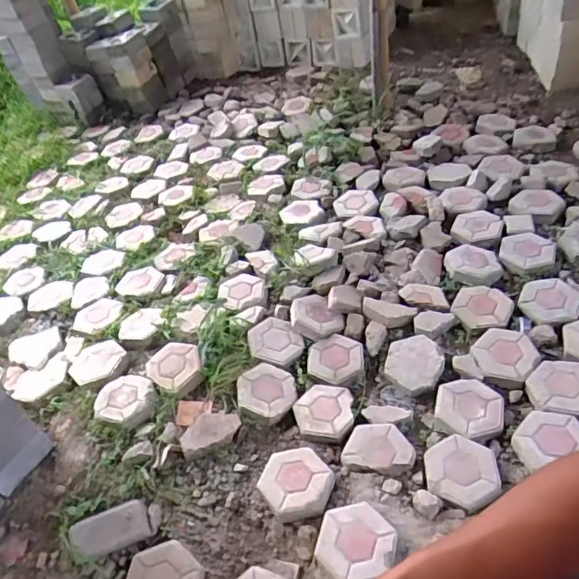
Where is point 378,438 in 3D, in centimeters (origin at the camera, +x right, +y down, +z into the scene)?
(27.9, 46.4, 159.0)

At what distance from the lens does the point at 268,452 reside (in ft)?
5.368

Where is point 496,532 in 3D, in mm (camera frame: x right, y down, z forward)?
(180, 212, 444)

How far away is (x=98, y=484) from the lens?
154.3 centimetres

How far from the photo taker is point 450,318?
1.928 meters

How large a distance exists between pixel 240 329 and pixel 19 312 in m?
1.021

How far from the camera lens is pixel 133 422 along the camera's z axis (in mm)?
1644

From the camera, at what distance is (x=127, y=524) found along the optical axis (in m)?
1.435

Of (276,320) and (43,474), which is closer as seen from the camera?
(43,474)

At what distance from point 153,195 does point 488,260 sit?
1.750m

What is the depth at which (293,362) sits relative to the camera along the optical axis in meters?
1.856

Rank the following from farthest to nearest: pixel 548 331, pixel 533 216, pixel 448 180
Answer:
1. pixel 448 180
2. pixel 533 216
3. pixel 548 331

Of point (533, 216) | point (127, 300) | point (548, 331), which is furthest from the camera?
point (533, 216)

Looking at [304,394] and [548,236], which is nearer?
[304,394]

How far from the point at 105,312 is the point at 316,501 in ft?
3.943

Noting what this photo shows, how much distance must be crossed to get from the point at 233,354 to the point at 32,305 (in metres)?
1.004

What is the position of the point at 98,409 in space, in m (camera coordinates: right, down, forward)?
(-0.638, 0.401, 1.704)

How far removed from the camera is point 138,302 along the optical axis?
2.164 metres

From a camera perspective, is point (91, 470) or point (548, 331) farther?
point (548, 331)

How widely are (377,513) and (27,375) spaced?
1371mm

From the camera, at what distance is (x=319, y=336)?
6.290 feet

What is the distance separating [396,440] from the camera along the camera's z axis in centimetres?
158.1

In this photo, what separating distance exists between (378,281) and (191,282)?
796 mm
